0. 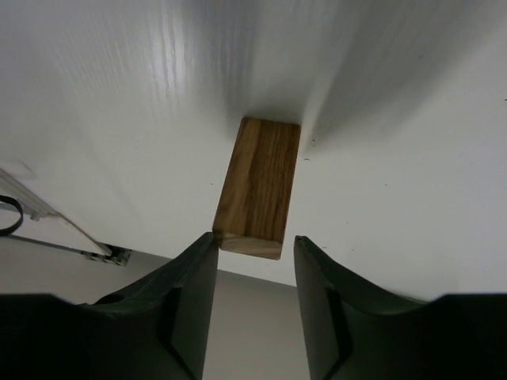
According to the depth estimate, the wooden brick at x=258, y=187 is 5.3 in from the camera.
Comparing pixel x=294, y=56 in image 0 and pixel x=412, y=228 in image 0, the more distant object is pixel x=412, y=228 in image 0.
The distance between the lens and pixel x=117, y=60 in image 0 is 5.2 in.
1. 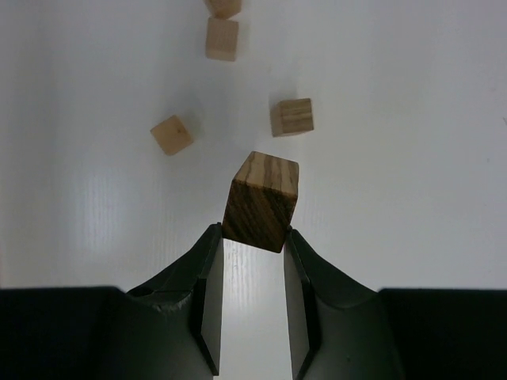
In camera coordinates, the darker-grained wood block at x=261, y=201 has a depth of 5.3 in.
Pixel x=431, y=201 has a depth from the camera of 14.8 in.
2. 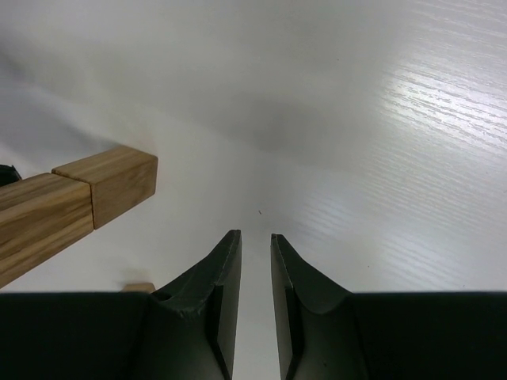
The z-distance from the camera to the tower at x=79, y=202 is 6.2 in.
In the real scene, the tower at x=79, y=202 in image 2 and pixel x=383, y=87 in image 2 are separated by 6.6 in, point to point.
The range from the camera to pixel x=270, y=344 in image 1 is 14.6 in.
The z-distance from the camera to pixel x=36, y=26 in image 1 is 12.0 in.
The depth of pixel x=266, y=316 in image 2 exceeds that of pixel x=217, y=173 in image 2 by 1.3 in.
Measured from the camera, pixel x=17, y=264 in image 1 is 12.9 in away.
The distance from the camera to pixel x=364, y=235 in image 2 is 7.6 in.
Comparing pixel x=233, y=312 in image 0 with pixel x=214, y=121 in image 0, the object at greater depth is pixel x=233, y=312 in image 0.
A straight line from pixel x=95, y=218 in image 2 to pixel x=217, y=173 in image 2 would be 3.0 in long.
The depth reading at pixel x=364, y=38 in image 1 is 13.6 in.
